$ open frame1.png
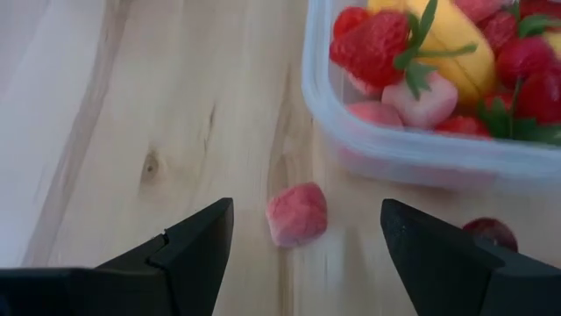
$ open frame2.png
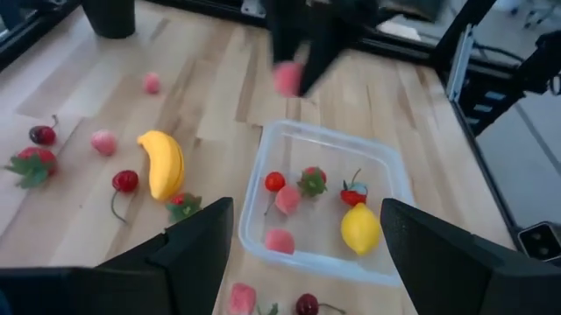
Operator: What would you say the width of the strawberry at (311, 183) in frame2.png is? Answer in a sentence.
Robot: The strawberry at (311, 183) in frame2.png has a width of 3.4cm.
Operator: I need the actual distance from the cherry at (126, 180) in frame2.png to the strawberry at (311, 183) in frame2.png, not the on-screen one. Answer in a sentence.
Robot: The straight-line distance between the cherry at (126, 180) in frame2.png and the strawberry at (311, 183) in frame2.png is 20.5cm.
